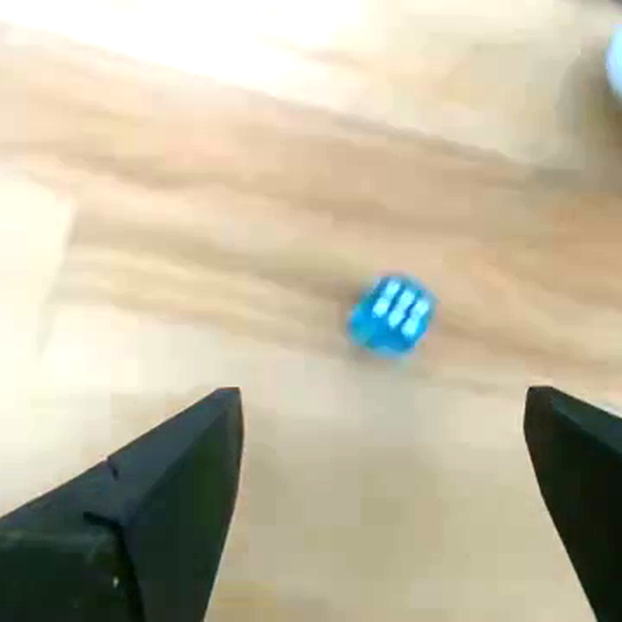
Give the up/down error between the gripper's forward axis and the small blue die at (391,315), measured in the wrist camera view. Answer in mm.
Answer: 8 millimetres up
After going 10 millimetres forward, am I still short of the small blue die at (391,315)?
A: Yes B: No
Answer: A: Yes
